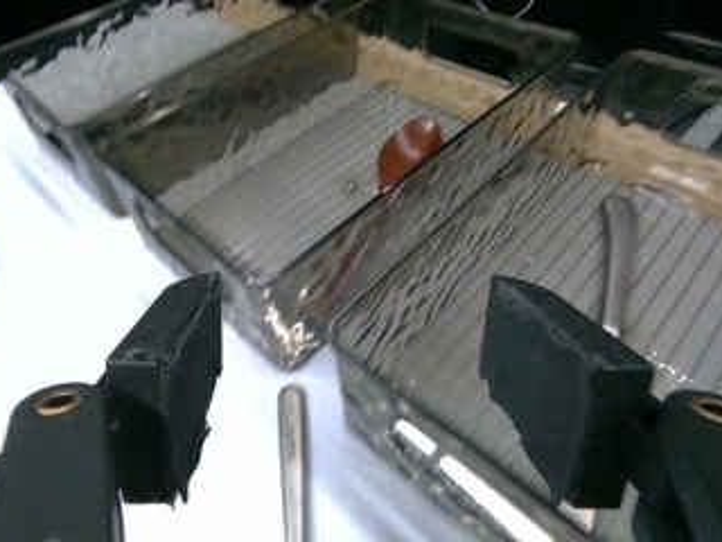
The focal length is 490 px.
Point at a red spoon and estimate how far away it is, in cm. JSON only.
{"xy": [407, 145], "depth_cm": 33.1}
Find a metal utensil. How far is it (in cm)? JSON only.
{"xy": [619, 256], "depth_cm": 27.3}
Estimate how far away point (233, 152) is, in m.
0.352
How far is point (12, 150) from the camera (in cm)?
43.2
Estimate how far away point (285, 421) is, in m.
0.237
